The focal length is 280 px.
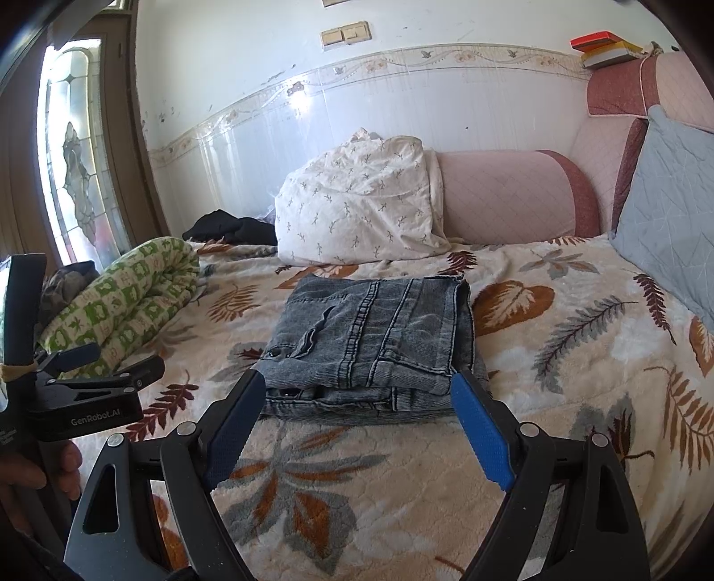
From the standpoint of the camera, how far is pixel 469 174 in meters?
0.558

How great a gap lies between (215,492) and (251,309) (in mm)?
331

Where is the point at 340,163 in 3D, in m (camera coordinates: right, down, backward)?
(-0.035, -0.331, -0.615)

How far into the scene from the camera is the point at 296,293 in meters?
0.394

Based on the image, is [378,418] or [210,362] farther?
[210,362]

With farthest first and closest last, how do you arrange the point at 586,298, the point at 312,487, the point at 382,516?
1. the point at 586,298
2. the point at 312,487
3. the point at 382,516

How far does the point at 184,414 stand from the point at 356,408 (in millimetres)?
213

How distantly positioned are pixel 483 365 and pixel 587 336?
160 millimetres

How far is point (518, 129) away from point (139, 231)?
157.5 centimetres

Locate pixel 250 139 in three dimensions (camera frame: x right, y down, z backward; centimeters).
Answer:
(-40.9, -62.3, -88.7)

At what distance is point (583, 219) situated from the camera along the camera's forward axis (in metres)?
0.475

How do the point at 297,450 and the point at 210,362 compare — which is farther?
the point at 210,362

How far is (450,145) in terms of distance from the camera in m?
0.744

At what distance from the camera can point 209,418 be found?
77mm

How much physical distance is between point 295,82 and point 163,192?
0.834 m

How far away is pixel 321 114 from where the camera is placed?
789mm

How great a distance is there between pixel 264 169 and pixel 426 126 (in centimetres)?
62.0

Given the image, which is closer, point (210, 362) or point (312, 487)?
point (312, 487)

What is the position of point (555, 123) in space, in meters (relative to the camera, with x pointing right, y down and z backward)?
(0.664, -0.579, -0.582)

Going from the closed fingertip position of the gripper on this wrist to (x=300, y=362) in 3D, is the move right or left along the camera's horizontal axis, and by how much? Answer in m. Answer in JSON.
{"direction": "left", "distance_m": 0.050}

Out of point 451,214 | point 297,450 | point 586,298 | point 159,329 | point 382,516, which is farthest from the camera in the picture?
point 451,214

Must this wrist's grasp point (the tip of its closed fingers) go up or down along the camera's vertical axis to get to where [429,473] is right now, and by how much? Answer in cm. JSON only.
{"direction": "down", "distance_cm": 9.7}

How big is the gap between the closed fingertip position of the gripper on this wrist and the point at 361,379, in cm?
9.0

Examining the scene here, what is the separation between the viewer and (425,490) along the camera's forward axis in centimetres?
16.1

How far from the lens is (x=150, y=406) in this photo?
0.267 meters

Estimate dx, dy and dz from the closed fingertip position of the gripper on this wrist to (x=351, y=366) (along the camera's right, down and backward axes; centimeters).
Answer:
(-0.3, 2.0, -9.5)

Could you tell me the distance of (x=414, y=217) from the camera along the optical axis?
0.521 metres
